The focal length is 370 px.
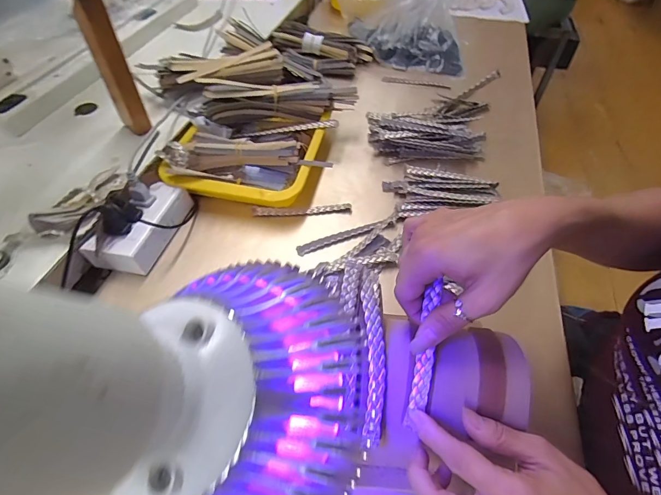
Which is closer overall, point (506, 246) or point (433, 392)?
point (506, 246)

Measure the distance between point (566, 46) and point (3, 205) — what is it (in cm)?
177.7

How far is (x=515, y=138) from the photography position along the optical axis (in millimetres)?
640

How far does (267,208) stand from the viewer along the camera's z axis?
50.8 centimetres

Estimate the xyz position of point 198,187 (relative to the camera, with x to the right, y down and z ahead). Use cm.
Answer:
(-16.9, -7.9, 48.9)

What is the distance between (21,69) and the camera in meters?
0.63

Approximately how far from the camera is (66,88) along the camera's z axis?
56.7cm

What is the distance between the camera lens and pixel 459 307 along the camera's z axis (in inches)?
9.69

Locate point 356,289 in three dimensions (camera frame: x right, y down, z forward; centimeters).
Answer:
(2.1, 3.3, 29.0)

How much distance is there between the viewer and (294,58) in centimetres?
70.2

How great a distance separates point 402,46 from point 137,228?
1.973ft

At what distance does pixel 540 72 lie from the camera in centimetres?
158.8

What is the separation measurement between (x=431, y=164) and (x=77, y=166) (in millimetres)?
500

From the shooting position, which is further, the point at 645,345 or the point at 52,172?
the point at 52,172

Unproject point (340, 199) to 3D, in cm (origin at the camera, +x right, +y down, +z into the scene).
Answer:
(1.5, -6.9, 52.0)

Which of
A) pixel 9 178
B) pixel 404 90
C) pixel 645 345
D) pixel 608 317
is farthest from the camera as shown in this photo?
pixel 404 90

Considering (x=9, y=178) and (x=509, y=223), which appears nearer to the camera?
(x=509, y=223)

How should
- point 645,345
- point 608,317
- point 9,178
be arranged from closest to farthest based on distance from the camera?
point 645,345
point 608,317
point 9,178

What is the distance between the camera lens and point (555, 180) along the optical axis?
1.39 metres

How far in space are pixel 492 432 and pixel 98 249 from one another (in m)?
0.43

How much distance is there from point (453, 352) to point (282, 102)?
45.5 centimetres

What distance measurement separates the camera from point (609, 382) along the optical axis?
0.35 metres

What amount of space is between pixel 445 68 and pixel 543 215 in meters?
0.58
